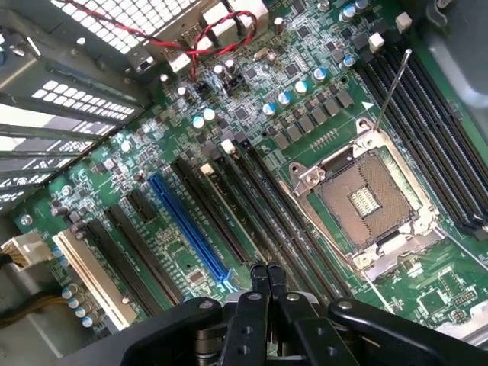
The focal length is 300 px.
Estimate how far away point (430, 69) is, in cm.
20.3
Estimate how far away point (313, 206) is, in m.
0.217
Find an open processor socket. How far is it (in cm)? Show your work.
Pixel: (367, 200)
Edges: (319, 230), (412, 171)
Span in pixels = √((412 - 319)² + (230 - 171)²) = 110 px
True span ≈ 7.7 cm
Depth = focal length × true span / span in pixels = 300 × 7.7 / 110 = 21.0 cm
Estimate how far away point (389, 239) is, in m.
0.212
